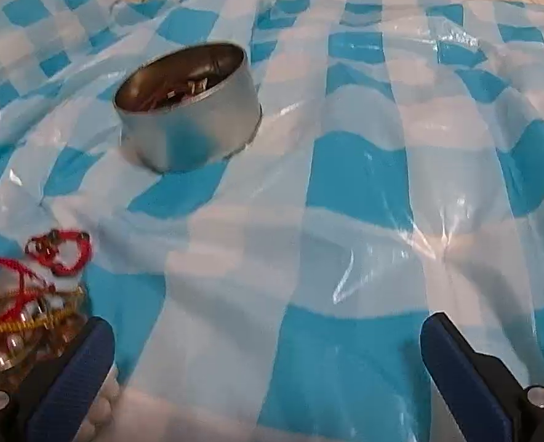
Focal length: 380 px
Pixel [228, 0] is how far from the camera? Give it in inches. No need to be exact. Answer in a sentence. Pixel [228, 0] is at a depth of 15 inches.
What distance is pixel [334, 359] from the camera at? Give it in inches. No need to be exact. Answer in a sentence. Pixel [334, 359] appears at a camera distance of 5 inches.
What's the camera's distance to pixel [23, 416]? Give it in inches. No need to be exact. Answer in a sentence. From where the picture was taken, pixel [23, 416] is about 2 inches away.
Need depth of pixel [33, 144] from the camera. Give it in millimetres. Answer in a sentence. The range from the camera to pixel [33, 144] is 282 millimetres.
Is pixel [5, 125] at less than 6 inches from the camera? No.
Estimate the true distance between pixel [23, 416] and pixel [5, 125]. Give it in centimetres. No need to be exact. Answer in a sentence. The Euclidean distance from pixel [23, 416] to pixel [5, 125] measures 32 centimetres.
